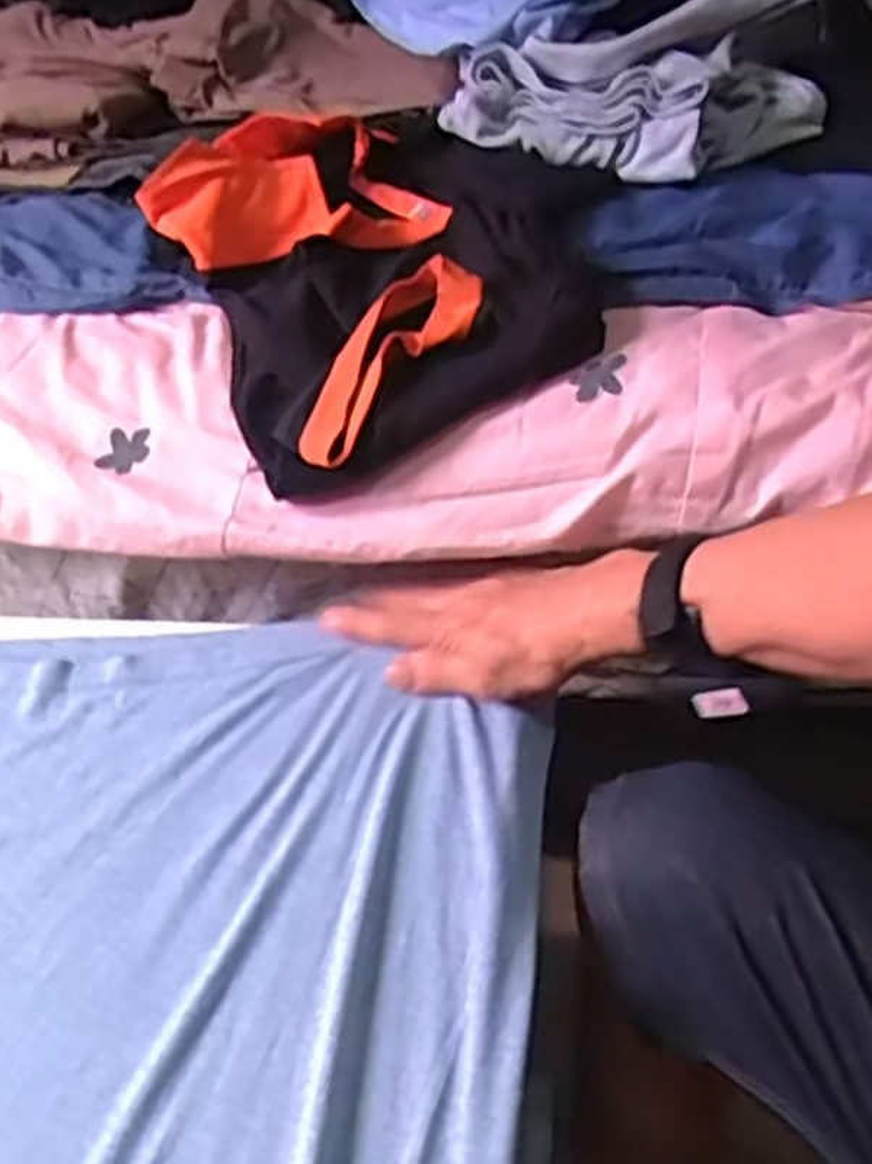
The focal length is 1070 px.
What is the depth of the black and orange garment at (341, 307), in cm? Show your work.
Endpoints: (138, 190), (597, 190)
Real size ≈ 29.3 cm
Apparent size = 597 - 138 = 459 px
Depth = focal length × real size / apparent size = 1070 × 29.3 / 459 = 68.3 cm
